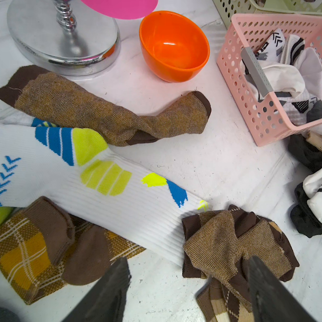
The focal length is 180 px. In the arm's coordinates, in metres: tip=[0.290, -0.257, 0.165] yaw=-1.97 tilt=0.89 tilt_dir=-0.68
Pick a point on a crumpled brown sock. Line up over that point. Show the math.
Crumpled brown sock: at (222, 239)
Spot straight below the gripper: (146, 249)
Error right in the image ≈ 0.083 m
Error up in the image ≈ 0.010 m
Image right, in the arm's axes = (cos(yaw), sin(yaw)) = (cos(-1.97), sin(-1.97)) = (-0.389, -0.921)
Image up, in the arm's axes = (-sin(yaw), cos(yaw)) = (0.921, -0.389)
Move = error right × image right + error up × image up = 0.083 × (-0.389, -0.921) + 0.010 × (0.921, -0.389) = (-0.023, -0.080) m
Target = tip + move = (0.290, -0.257) + (-0.023, -0.080) = (0.267, -0.337) m
Distance to move = √((-0.023)² + (-0.080)²) = 0.083 m
Already lined up (within 0.02 m)? 0.083 ≥ 0.02, so no
